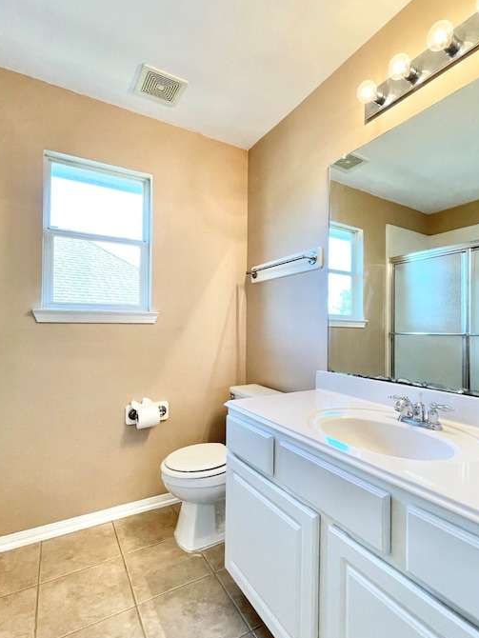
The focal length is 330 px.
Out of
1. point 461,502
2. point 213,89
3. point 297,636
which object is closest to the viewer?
point 461,502

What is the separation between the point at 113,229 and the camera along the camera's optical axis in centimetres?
210

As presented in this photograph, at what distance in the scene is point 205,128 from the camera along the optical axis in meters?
2.21

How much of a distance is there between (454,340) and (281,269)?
3.61 ft

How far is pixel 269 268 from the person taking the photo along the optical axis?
2.11m

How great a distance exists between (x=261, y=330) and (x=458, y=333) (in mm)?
1287

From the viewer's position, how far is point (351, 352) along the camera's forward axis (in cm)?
156

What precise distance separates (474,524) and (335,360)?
3.64ft

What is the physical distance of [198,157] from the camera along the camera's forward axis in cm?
227

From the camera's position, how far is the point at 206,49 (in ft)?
5.28

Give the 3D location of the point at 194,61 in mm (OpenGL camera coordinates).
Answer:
(-213, 1276, -1687)

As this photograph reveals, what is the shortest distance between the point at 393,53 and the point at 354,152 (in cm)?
39

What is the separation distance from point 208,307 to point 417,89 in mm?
1603

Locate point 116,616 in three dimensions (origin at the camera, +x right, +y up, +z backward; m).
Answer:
(-0.48, -1.19, -1.32)

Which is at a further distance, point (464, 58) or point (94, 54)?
point (94, 54)

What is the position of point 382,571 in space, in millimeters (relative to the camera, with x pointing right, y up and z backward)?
(323, -570, -703)

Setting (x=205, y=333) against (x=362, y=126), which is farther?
(x=205, y=333)

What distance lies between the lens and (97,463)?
6.47 feet

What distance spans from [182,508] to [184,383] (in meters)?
0.73

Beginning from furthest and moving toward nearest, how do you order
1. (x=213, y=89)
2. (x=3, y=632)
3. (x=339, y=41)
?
(x=213, y=89)
(x=339, y=41)
(x=3, y=632)

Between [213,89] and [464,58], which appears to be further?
[213,89]

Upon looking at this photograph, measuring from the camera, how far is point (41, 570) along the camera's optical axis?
1601 mm

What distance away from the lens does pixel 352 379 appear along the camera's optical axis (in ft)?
4.89
